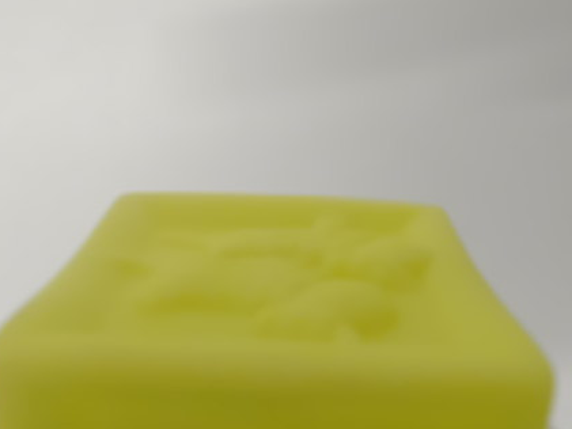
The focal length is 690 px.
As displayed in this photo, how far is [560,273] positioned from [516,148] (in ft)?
0.24

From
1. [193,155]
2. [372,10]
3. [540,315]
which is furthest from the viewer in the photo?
[540,315]

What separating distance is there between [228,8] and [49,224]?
0.14 meters

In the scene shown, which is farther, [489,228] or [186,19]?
[489,228]

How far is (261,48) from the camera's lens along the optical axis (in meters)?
0.32

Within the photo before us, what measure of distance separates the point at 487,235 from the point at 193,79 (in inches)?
6.52

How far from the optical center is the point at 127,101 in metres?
0.33

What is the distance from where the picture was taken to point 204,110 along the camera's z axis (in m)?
0.33

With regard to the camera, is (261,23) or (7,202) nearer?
(261,23)

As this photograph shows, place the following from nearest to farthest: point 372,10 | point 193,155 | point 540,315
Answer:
point 372,10, point 193,155, point 540,315

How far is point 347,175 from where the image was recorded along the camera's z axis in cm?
34.1

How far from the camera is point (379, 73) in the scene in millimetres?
324

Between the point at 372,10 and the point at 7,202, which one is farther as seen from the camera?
the point at 7,202

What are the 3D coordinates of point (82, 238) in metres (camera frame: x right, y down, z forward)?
(-0.104, 0.012, 0.350)

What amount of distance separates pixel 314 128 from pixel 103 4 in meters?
0.11

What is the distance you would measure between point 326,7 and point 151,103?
3.72 inches

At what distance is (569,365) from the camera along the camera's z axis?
1.232 ft

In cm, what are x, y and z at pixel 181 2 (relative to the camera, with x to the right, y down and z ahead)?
(-4.8, -9.8, 31.4)

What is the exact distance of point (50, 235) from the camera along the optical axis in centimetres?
35.0

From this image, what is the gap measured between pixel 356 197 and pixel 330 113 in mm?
45

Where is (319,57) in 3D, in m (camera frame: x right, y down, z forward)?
(0.016, -0.074, 0.322)

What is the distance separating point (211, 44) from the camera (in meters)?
0.32

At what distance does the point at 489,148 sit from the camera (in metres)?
0.34
